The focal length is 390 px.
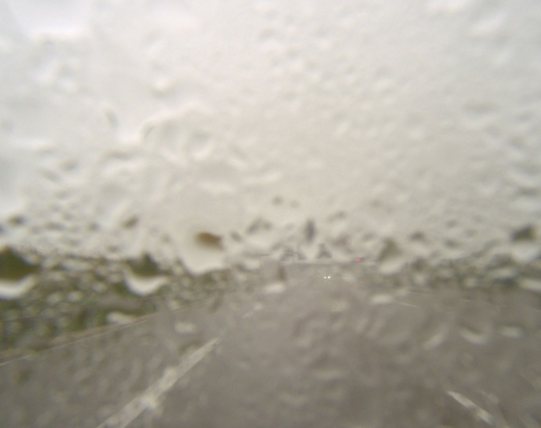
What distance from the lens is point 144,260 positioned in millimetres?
37579

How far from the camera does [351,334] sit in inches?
401

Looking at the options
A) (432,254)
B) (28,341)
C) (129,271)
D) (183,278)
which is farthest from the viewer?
(183,278)

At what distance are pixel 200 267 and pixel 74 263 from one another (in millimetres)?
30871

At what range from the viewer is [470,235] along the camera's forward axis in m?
2.79

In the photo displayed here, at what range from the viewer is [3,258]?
744 inches

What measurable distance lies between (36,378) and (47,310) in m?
11.0

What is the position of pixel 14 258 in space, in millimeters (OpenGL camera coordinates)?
(-12519, -2321, -19812)

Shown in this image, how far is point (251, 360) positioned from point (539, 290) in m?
15.0

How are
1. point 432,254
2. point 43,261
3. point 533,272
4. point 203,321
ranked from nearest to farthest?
1. point 432,254
2. point 203,321
3. point 533,272
4. point 43,261

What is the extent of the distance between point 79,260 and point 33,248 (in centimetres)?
411

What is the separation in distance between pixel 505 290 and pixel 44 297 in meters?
21.8

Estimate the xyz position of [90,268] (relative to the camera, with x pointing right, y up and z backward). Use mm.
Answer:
(-11088, -3480, -24601)

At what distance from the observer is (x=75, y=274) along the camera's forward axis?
21.6m

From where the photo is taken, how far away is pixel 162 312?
65.3 ft

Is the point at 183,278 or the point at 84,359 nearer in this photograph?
the point at 84,359

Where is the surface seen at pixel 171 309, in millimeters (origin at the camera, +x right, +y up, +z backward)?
(-5487, -5362, -21501)

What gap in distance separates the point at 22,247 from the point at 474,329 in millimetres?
21348

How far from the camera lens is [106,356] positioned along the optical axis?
8410 millimetres

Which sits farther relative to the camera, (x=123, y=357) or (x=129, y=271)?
(x=129, y=271)

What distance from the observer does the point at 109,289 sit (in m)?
23.8

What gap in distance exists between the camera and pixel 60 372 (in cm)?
714

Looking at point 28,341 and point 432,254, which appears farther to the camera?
point 28,341
